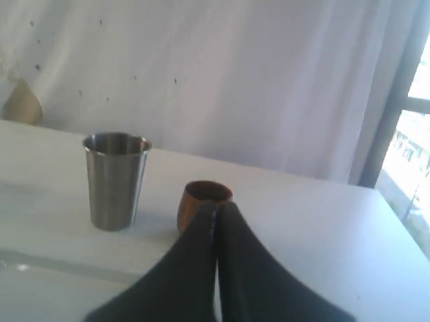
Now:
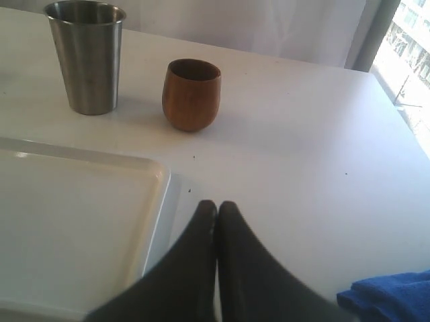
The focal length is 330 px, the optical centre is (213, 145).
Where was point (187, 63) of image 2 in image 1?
[202, 185]
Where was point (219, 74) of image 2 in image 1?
[230, 195]
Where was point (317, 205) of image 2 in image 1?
out of view
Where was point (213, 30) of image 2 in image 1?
[225, 145]
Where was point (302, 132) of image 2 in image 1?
[310, 250]
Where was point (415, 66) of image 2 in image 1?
[426, 171]
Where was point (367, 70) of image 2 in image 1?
[374, 183]
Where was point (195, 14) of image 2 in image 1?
[210, 132]
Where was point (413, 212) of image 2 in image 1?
out of view
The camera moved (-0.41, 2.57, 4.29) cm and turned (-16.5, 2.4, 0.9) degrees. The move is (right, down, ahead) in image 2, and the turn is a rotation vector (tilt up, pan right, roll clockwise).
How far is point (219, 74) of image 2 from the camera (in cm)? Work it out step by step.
Match in image 1: (230, 195)
Lens distortion: small
Corrected for the turn = (230, 195) rotated by (16.5, -2.4, -0.9) degrees = (216, 99)
Shift in y = 99 − 74 = 25 px
Pixels from centre = 99 − 145 = -46 px
Depth = (focal length × move down − pixels from centre × move ahead) / shift = (330 × 2.57 − (-46) × 4.29) / 25 = (848.1 − (-197.34)) / 25 = 1045.44 / 25 = 41.8 cm
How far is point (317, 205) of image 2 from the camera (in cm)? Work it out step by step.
Match in image 1: out of view, so can't triangulate
Estimated depth ≈ 35.9 cm
